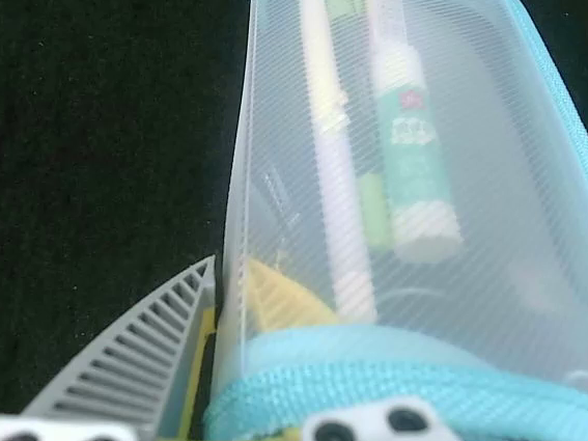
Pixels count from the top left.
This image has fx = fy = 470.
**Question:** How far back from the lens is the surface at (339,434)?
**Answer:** 7.2 centimetres

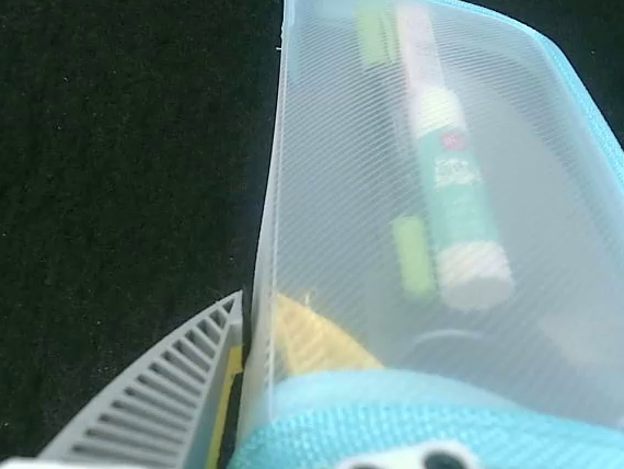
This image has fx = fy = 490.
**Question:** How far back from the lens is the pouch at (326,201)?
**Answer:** 18.0 centimetres

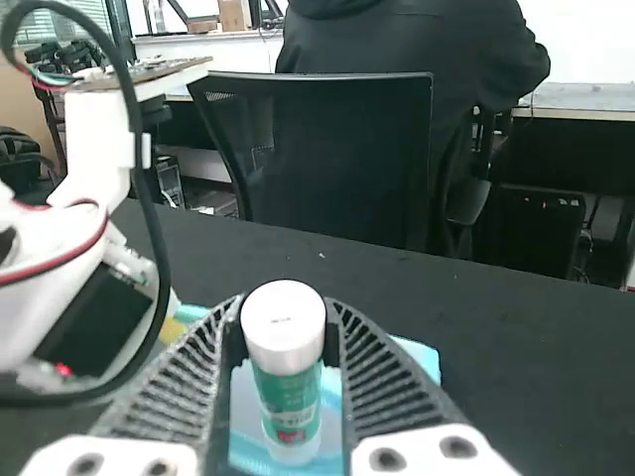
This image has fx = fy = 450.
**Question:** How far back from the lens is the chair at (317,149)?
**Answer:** 77.8 centimetres

